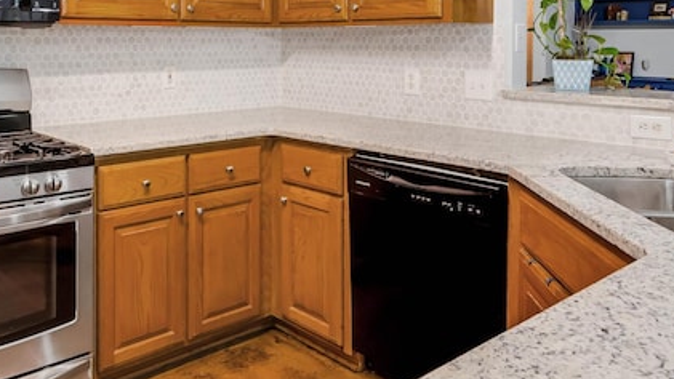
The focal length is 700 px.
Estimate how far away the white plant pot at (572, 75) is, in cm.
276.0
